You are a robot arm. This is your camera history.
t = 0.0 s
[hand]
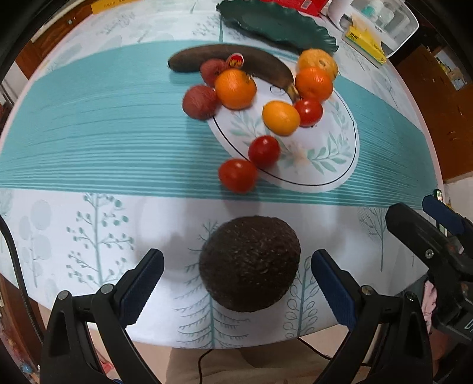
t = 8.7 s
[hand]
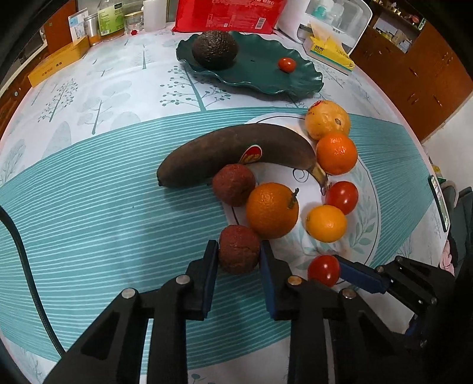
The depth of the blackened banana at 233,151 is 5.2 inches.
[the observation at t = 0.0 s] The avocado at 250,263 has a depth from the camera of 3.5 inches.
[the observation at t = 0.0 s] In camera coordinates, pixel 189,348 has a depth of 4.7 inches.
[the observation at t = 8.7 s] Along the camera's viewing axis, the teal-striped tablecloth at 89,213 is 4.6 inches out.
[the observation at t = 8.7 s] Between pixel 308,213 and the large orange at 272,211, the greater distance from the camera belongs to pixel 308,213.
